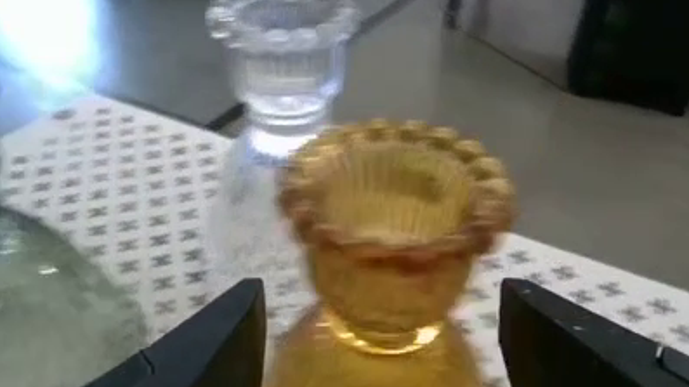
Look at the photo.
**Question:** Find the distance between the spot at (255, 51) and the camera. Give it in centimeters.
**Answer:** about 14.6 centimeters

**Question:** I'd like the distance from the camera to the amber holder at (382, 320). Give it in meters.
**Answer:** about 0.092 meters

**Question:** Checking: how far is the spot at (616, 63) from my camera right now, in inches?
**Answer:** about 87.6 inches

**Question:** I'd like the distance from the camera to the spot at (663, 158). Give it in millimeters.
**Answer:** about 2019 millimeters

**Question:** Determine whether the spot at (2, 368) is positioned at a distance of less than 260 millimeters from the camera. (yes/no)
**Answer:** yes

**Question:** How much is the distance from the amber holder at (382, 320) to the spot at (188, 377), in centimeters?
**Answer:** about 3.6 centimeters

